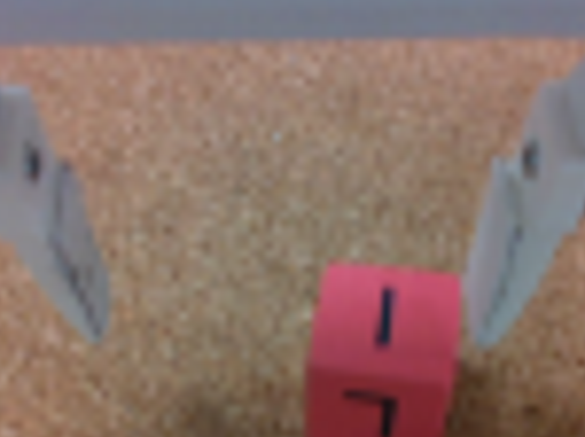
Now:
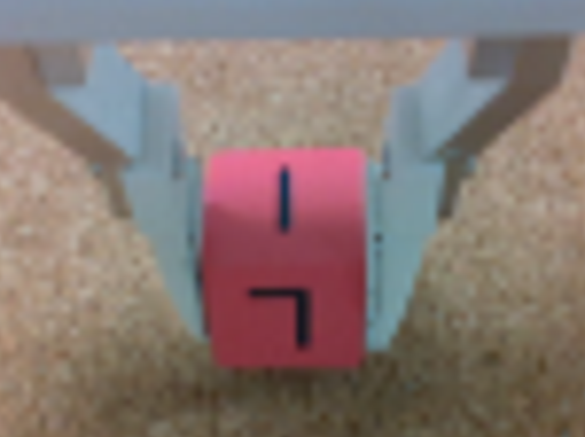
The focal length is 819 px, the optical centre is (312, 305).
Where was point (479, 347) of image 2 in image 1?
[524, 398]
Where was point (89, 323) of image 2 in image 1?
[198, 313]
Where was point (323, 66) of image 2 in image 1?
[449, 107]
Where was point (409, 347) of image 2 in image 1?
[462, 385]
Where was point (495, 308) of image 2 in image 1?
[548, 365]
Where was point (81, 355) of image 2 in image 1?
[187, 338]
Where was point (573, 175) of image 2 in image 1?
out of view
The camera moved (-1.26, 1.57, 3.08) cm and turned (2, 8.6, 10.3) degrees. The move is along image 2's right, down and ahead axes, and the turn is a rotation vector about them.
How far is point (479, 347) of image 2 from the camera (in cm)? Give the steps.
Match in image 1: (524, 398)
Lens distortion: small
Without the rotation = (524, 398) rotated by (-2, -8.6, -10.3) degrees = (413, 396)
Disparity in x = 413 - 479 = -66 px
Pixels from centre = 413 - 312 = 101 px
Depth = (focal length * move right - pixels from centre * move ahead) / disparity = (819 * (-1.26) - 101 * 3.08) / (-66) = (-1031.94 - 311.08) / (-66) = -1343.02 / (-66) = 20.3 cm
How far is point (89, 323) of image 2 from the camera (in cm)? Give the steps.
Match in image 1: (198, 313)
Lens distortion: small
Without the rotation = (198, 313) rotated by (-2, -8.6, -10.3) degrees = (75, 374)
Disparity in y = 374 - 323 = 51 px
Pixels from centre = 374 - 305 = 69 px
Depth = (focal length * move down - pixels from centre * move ahead) / disparity = (819 * 1.57 - 69 * 3.08) / 51 = (1285.83 - 212.52) / 51 = 1073.31 / 51 = 21.0 cm
